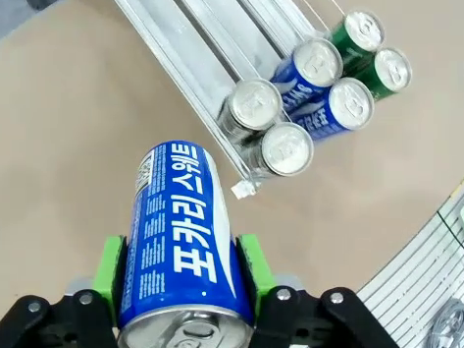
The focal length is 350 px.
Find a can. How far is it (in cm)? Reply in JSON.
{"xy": [185, 314], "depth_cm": 9.8}
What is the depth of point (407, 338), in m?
0.558
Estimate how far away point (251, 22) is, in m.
0.472
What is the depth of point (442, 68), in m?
0.489
